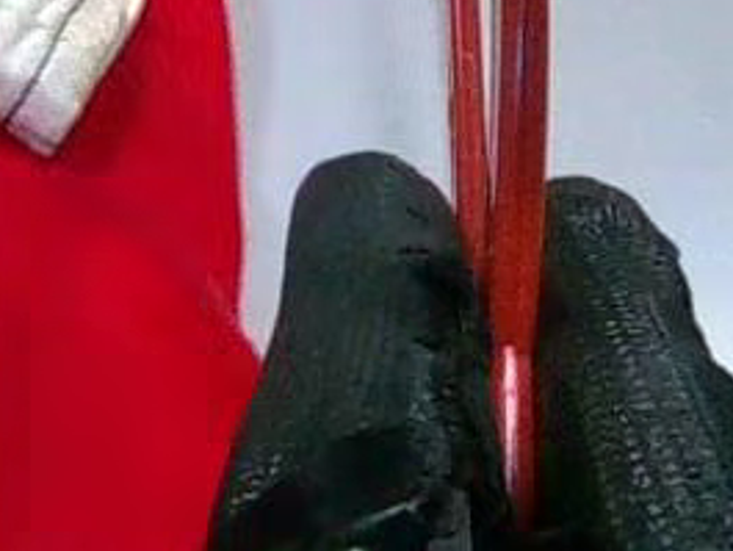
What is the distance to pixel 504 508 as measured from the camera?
6.4 cm

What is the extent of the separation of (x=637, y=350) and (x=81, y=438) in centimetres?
13.3

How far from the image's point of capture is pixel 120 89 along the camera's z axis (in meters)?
0.293

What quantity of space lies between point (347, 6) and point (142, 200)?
0.533ft

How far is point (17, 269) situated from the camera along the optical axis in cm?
20.5

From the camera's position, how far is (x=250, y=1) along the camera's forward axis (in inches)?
15.48

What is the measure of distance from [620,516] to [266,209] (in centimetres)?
24.2

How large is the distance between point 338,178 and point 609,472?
1.33 inches

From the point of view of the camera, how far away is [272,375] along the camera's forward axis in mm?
69

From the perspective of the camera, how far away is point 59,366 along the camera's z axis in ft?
0.628

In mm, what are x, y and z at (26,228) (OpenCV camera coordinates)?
(-66, -9, 216)

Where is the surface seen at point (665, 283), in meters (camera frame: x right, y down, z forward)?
(0.020, 0.000, 0.074)

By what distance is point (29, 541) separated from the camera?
0.168 metres

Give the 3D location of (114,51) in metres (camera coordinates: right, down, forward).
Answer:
(-0.064, -0.056, 0.275)

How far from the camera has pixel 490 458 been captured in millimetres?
64

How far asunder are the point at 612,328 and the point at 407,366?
0.54 inches

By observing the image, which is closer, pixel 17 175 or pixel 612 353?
pixel 612 353

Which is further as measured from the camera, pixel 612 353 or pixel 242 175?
pixel 242 175

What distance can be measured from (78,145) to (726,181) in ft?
0.601

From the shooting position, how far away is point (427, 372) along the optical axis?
0.065m
